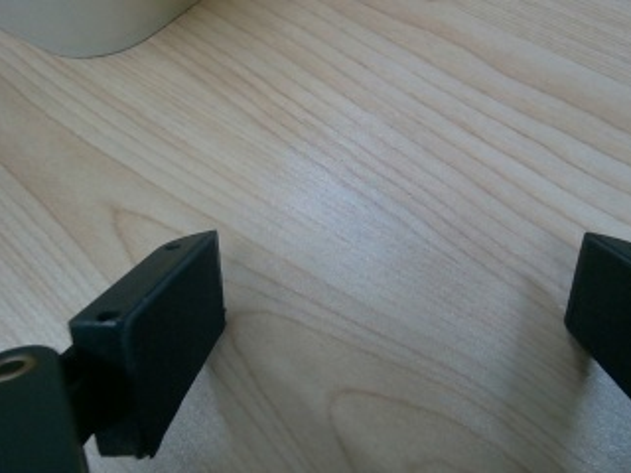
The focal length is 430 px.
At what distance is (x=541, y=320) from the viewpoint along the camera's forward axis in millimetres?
96

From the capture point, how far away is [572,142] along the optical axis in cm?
11.9

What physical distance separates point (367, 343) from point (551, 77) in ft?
0.345

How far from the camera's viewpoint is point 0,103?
14.4 cm

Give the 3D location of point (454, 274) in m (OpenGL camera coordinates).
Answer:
(0.035, -0.010, -0.104)

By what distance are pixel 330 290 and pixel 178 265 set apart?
41mm

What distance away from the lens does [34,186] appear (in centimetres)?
12.7

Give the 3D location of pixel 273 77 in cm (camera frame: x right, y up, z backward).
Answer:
(-1.3, 5.1, -14.0)

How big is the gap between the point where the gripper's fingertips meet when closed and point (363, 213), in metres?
0.014

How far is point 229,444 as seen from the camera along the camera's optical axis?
0.298ft

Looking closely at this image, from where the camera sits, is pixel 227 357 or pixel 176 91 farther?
pixel 176 91

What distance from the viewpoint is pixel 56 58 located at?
15.3 centimetres

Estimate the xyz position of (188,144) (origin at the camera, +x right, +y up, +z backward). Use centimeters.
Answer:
(-3.7, 2.7, -13.0)

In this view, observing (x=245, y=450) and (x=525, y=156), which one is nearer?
(x=245, y=450)

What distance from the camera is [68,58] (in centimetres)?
15.3

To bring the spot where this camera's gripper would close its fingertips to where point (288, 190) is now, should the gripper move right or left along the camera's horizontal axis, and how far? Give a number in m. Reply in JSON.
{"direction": "left", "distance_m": 0.026}

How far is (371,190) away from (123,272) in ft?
0.222

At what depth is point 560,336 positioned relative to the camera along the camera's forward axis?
0.310 ft

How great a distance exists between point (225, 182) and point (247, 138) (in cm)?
1.6

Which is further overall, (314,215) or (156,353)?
(314,215)

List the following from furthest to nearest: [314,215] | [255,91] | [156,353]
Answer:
[255,91]
[314,215]
[156,353]

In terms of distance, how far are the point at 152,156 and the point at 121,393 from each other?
8.2cm

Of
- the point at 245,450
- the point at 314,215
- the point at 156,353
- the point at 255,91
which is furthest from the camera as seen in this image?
the point at 255,91

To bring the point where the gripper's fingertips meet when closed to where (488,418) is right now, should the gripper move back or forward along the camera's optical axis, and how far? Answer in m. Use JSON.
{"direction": "back", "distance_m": 0.023}

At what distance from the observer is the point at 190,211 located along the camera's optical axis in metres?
0.119

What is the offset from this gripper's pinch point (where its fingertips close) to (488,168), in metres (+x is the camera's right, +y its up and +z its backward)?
(0.030, 0.026, -0.006)

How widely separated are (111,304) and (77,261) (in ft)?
0.191
